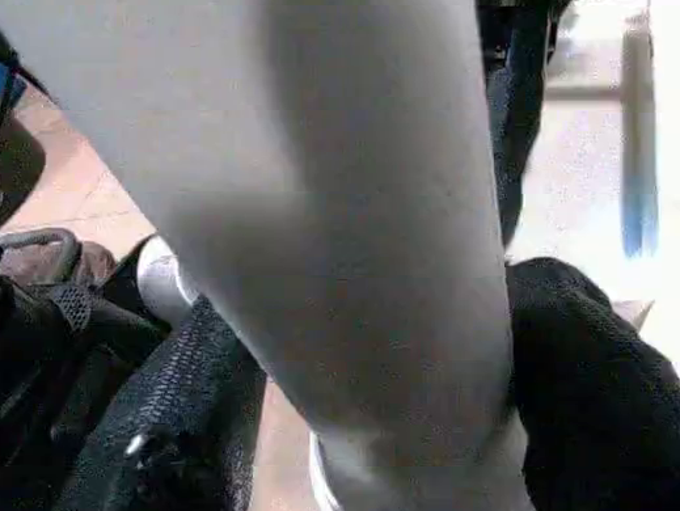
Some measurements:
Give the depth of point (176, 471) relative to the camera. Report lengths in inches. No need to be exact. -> 3 in
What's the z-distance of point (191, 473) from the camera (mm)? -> 68 mm
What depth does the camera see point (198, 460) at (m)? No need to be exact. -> 0.07 m
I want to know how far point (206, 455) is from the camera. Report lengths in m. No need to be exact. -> 0.07 m
